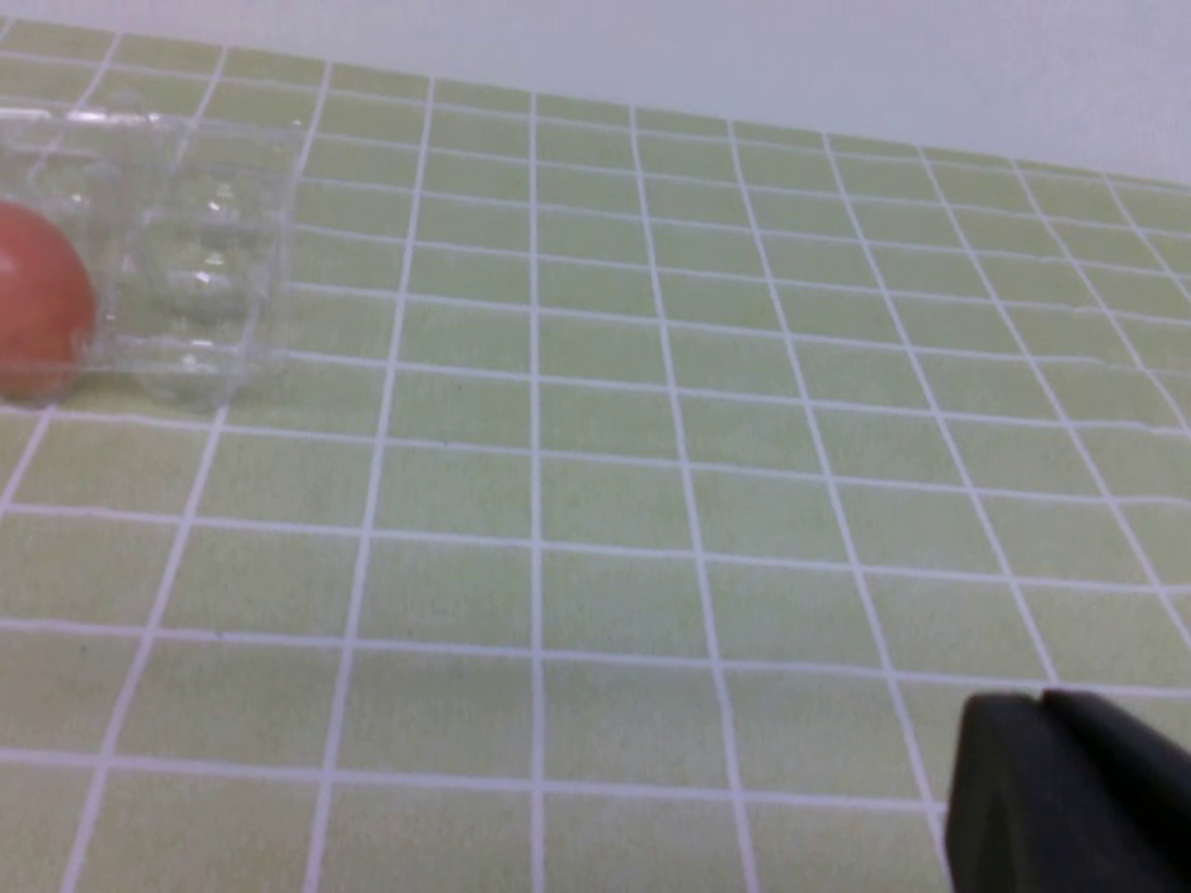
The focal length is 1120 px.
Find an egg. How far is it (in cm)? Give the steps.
Location: (47, 293)
Edge pixels: (48, 222), (48, 397)
Size in the image = 397 - 222 = 175 px
Real size: about 5.0 cm
Distance from the camera = focal length * real size / size in the image = 1120 * 5.0 / 175 = 32.0 cm
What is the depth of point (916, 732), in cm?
29.2
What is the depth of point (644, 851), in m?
0.25
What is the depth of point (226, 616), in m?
0.28
